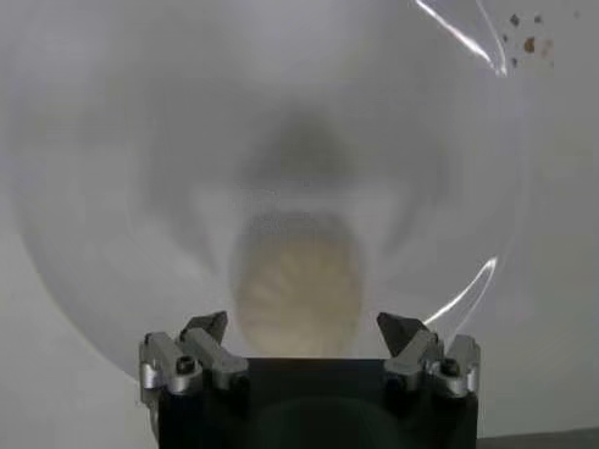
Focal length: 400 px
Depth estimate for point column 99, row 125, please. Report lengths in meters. 0.239 meters
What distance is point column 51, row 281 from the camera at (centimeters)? 23.1 centimeters
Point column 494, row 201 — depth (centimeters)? 28.3 centimeters
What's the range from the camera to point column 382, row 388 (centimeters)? 15.2 centimeters
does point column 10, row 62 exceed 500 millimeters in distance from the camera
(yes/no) no
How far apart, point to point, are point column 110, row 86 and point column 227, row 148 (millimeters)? 79 millimeters
